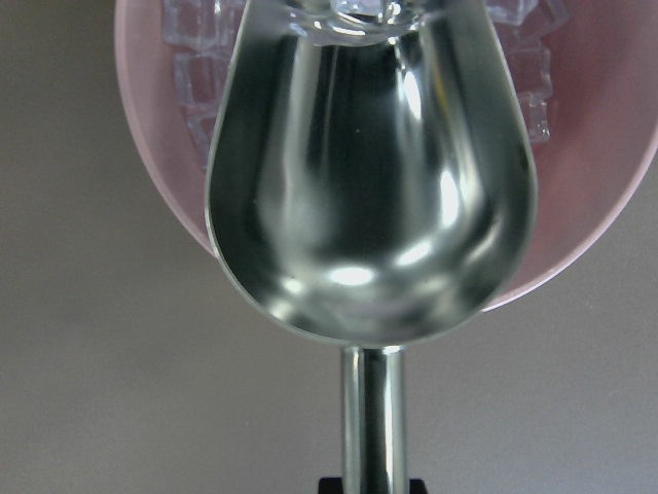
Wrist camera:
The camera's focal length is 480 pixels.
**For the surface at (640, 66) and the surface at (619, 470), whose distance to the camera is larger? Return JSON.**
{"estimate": "surface at (619, 470)"}

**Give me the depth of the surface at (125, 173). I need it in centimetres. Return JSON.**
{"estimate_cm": 26.5}

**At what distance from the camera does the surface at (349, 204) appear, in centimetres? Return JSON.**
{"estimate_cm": 15.5}

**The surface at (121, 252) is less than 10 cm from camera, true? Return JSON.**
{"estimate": false}

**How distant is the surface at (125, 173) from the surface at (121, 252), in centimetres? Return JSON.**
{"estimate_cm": 4.5}

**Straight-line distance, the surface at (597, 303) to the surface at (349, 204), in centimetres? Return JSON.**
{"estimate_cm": 20.3}

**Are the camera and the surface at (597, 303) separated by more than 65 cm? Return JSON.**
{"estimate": false}

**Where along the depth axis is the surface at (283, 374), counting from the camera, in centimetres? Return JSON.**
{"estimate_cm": 28.2}

